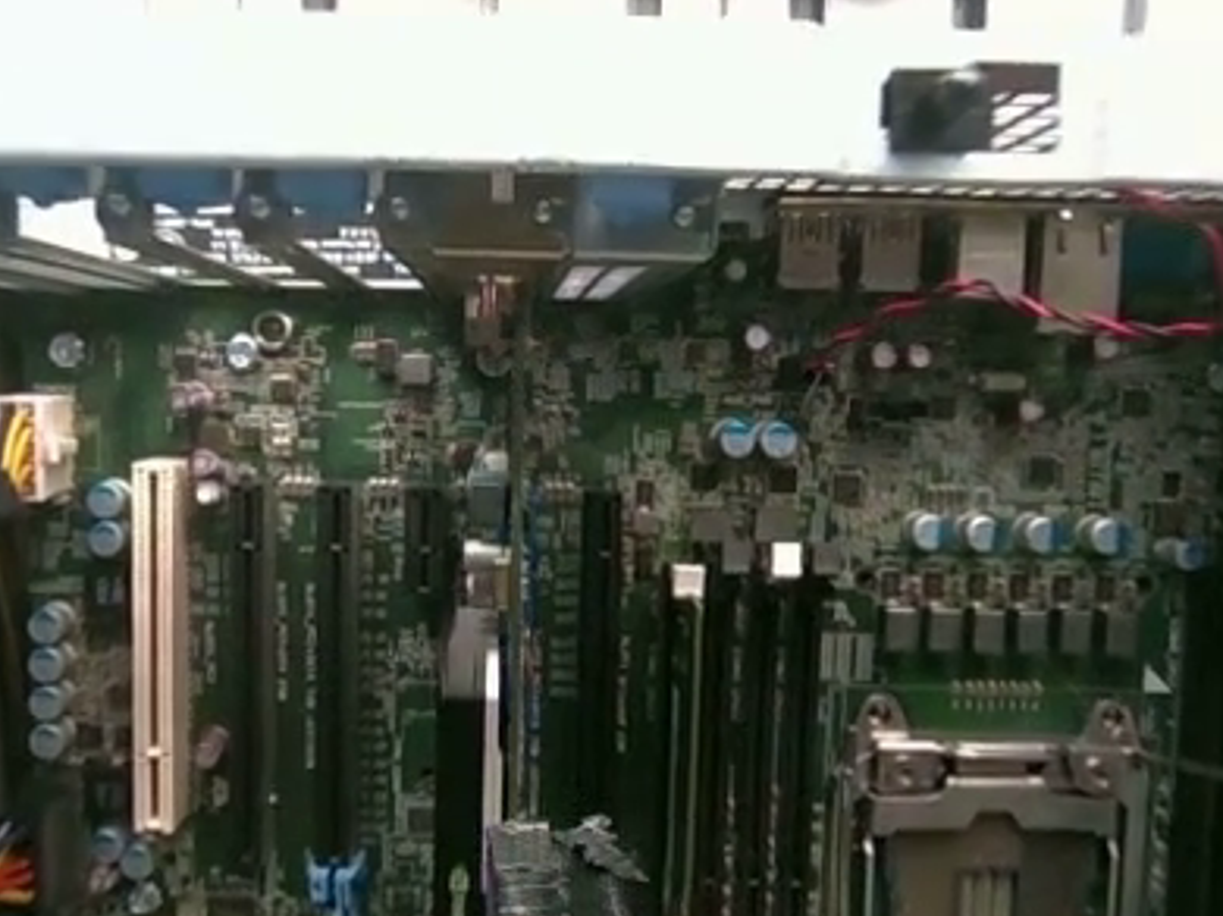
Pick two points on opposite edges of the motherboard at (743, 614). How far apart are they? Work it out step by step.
Physical span ≈ 27.1 cm
Opposite edges: (34, 610), (1185, 617)
Span in pixels = √((1185 - 34)² + (617 - 610)²) = 1151 px
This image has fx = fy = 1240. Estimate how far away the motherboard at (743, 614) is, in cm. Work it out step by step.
Depth = focal length × physical span / span in pixels = 1240 × 27.1 / 1151 = 29.2 cm
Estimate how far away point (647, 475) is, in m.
0.290
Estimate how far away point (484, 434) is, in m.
0.290
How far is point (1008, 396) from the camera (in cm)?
28.7
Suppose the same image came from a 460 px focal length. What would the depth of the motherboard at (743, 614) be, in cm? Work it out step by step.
Depth = focal length × physical span / span in pixels = 460 × 27.1 / 1151 = 10.8 cm
